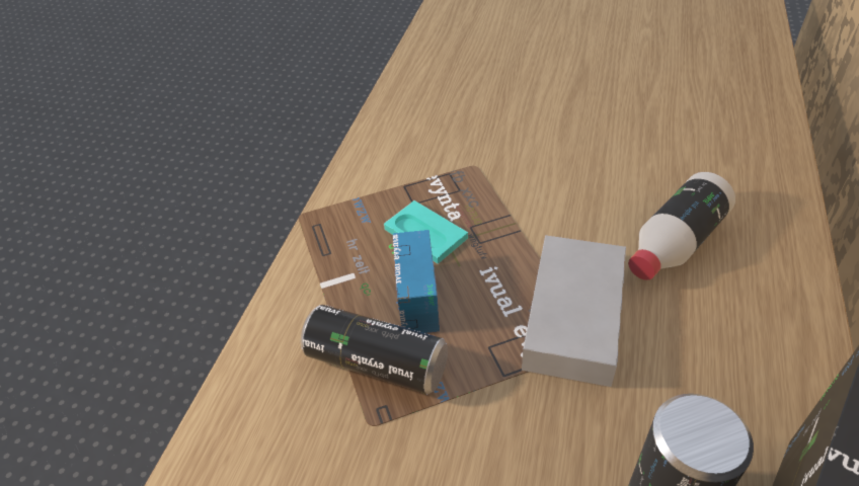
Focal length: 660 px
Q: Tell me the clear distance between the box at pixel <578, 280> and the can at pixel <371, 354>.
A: 7 cm
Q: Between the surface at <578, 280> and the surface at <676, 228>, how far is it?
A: 12 cm
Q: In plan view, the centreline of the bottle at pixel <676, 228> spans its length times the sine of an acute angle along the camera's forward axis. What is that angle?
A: 47 degrees
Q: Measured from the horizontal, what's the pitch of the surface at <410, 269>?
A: 0 degrees
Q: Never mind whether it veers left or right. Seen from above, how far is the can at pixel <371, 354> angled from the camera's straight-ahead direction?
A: 66 degrees
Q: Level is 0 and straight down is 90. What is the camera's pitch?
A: 46 degrees
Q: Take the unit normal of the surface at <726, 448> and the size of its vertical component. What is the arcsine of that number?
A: 90 degrees
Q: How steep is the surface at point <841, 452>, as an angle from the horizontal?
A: 0 degrees
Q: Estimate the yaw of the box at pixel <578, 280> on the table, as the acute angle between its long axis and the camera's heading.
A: 18 degrees
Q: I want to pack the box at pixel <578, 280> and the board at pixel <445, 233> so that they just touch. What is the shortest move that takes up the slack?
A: 9 cm
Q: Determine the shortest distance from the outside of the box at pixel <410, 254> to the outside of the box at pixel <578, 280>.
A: 9 cm
